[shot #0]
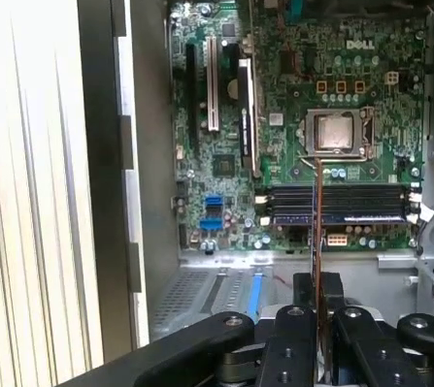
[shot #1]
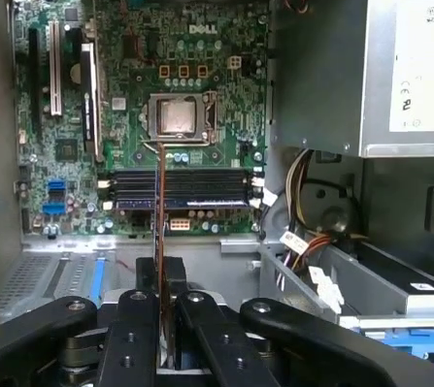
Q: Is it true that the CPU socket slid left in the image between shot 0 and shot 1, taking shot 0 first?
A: Yes
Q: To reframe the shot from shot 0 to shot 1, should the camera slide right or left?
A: Right
